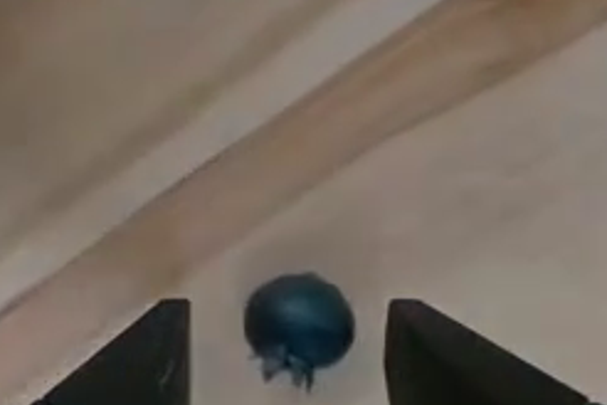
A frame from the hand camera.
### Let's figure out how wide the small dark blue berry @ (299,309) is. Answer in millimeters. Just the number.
15

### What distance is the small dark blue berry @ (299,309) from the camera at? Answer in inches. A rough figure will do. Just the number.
4

